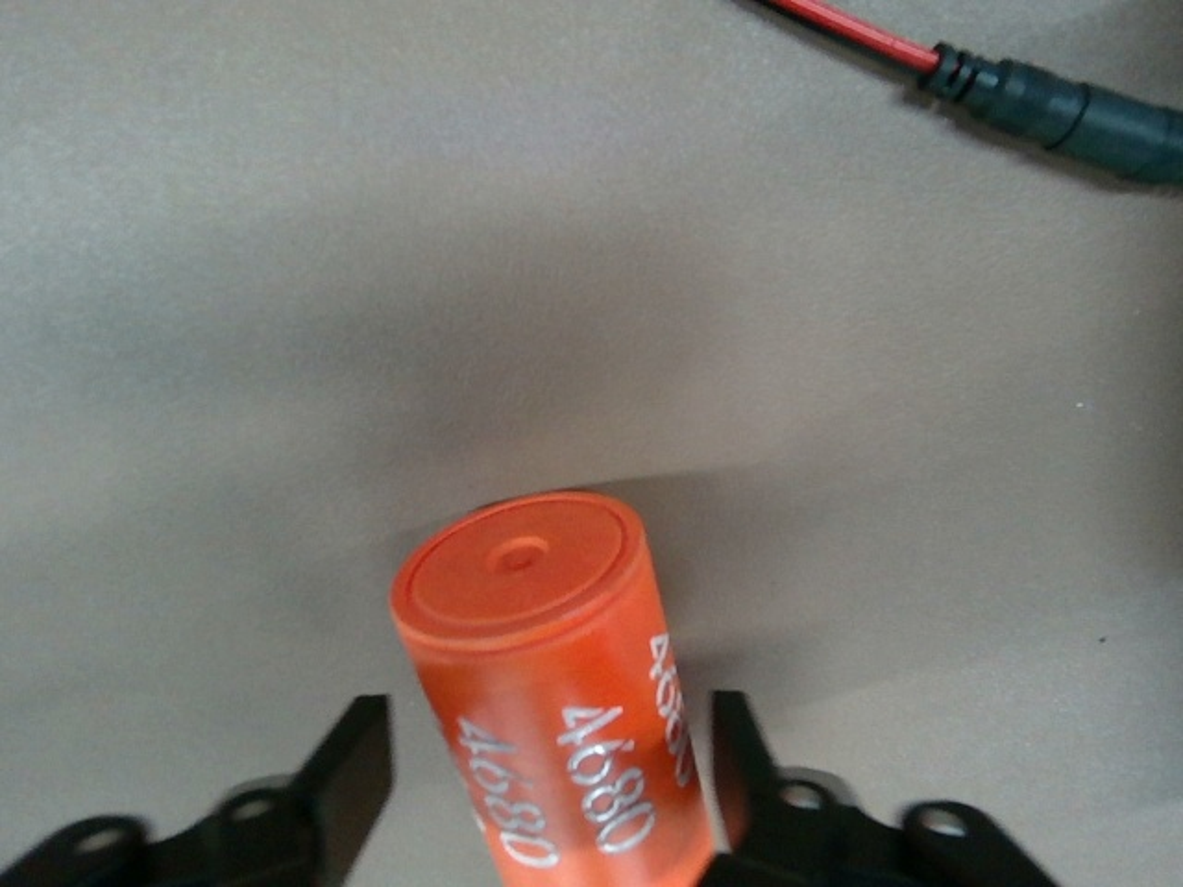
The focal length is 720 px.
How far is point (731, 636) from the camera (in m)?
0.161
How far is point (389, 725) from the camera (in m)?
0.155
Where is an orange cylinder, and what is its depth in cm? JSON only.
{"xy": [527, 608], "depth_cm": 11.1}
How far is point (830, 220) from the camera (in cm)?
12.4
